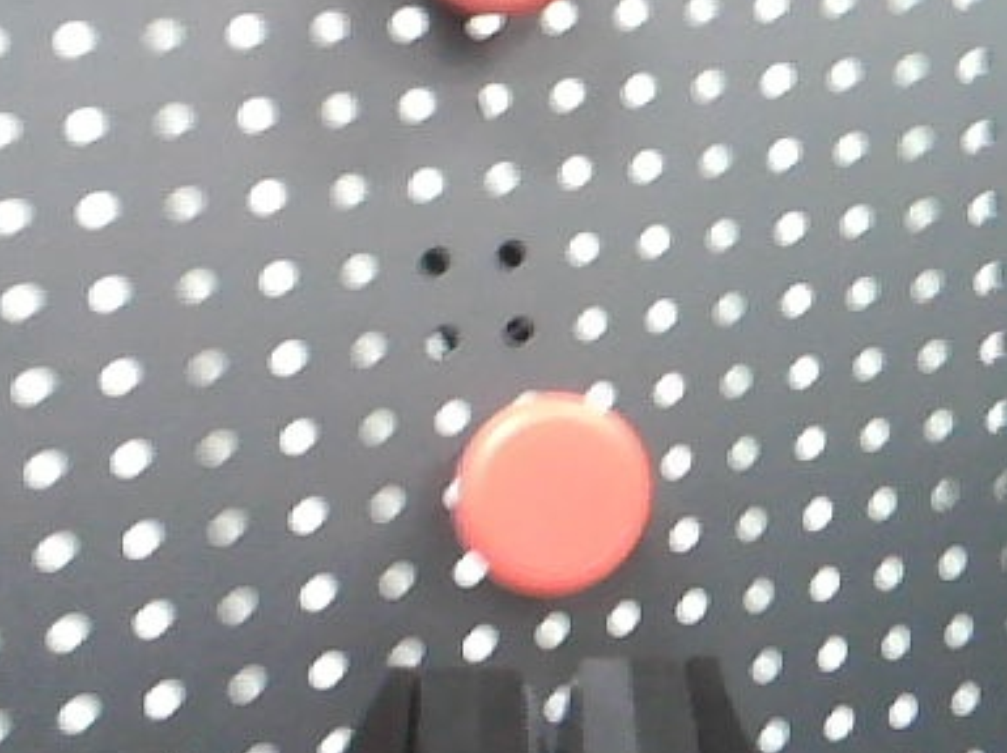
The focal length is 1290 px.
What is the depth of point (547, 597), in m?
0.271
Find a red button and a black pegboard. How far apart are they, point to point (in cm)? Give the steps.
Red button: at (558, 471), depth ≈ 25.3 cm
Black pegboard: at (901, 166), depth ≈ 28.5 cm
Offset across the image ≈ 10.1 cm
Depth offset = 28.5 − 25.3 = 3.2 cm
Distance = √(offset across the image² + depth offset²) = √(10.1² + 3.2²) = 10.6 cm
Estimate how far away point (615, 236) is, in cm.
27.0
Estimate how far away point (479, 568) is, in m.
0.268
